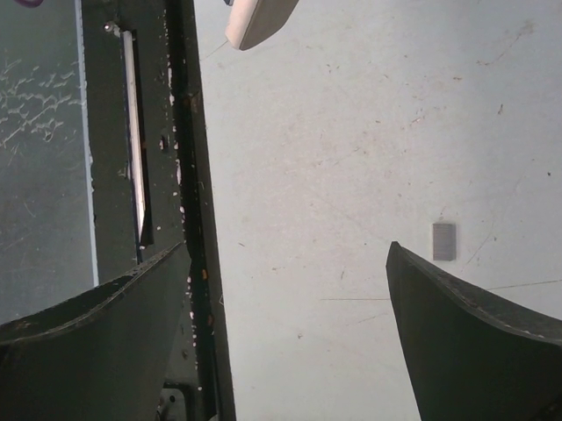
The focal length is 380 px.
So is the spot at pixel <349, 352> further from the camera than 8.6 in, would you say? yes
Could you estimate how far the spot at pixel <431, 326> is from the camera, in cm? 10.2 cm
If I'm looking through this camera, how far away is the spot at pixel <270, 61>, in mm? 336 mm
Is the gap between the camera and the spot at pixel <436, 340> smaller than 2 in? no
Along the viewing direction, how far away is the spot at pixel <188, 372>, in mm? 356 mm
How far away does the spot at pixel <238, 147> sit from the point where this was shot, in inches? 13.6 in
